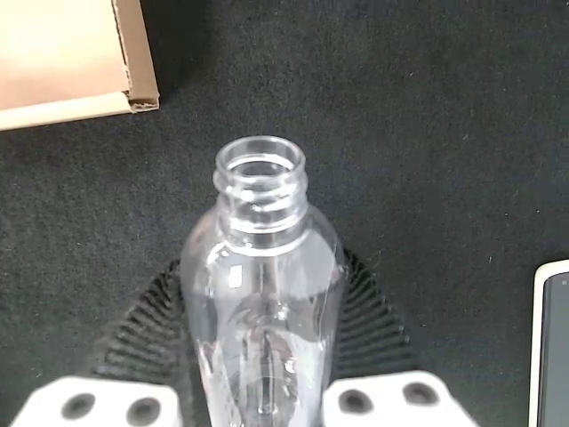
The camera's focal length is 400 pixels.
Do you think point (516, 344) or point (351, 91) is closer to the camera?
point (351, 91)
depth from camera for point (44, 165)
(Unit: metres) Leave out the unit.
0.202
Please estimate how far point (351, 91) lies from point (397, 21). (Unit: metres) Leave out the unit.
0.038
